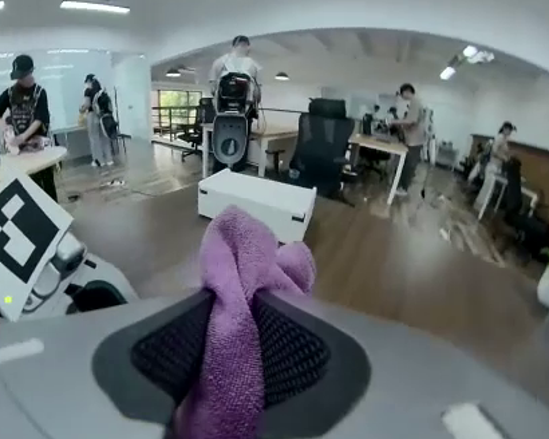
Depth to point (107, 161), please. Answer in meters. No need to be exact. 3.0 m
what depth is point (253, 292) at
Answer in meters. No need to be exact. 0.1 m
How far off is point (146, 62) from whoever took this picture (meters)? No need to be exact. 3.5 m
